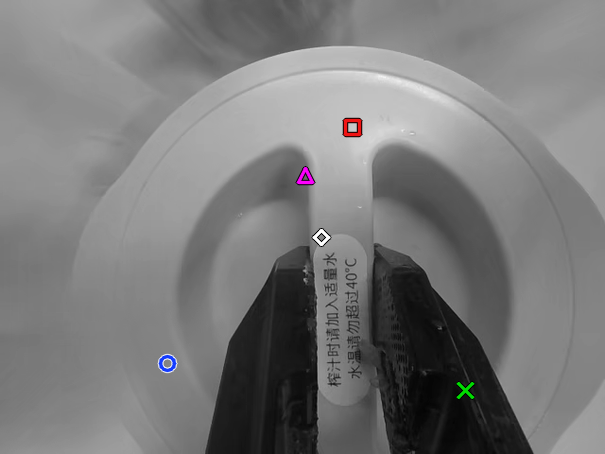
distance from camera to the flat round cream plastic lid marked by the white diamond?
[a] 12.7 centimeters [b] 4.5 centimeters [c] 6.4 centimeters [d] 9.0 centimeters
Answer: [d] 9.0 centimeters
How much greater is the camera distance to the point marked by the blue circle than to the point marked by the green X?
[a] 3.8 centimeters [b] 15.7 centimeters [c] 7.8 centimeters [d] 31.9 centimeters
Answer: [a] 3.8 centimeters
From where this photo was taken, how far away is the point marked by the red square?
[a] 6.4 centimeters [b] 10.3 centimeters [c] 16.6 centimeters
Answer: [b] 10.3 centimeters
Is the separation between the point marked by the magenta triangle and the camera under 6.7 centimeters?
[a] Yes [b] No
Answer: [b] No
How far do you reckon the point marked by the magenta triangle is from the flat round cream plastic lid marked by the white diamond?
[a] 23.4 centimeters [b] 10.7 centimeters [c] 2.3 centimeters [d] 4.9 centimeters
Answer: [c] 2.3 centimeters
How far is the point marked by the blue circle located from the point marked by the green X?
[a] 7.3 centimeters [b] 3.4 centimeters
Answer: [a] 7.3 centimeters
